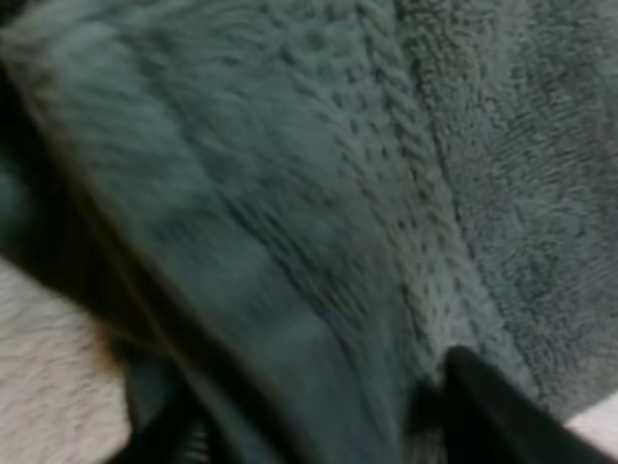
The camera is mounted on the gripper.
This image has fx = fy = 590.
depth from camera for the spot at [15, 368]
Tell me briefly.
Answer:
I'd estimate 7.6 inches.
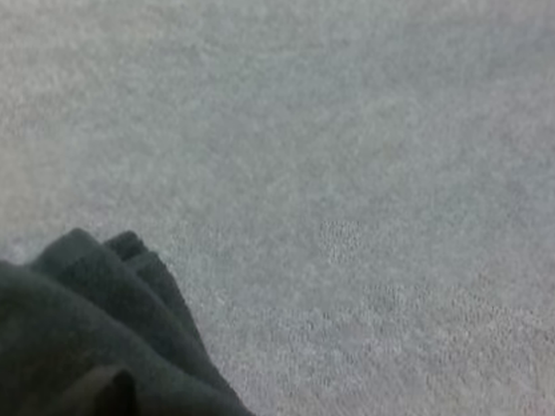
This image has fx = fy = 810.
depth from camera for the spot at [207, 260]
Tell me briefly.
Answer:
I'd estimate 17.2 inches.
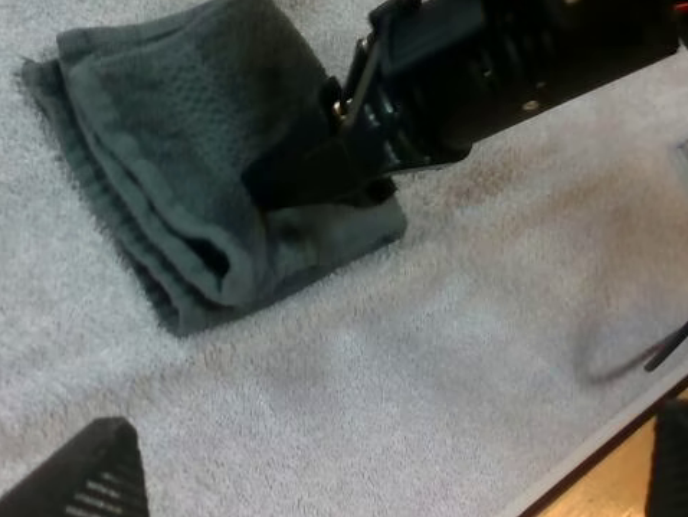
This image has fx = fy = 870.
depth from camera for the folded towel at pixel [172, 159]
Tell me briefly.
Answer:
I'd estimate 16.6 inches.
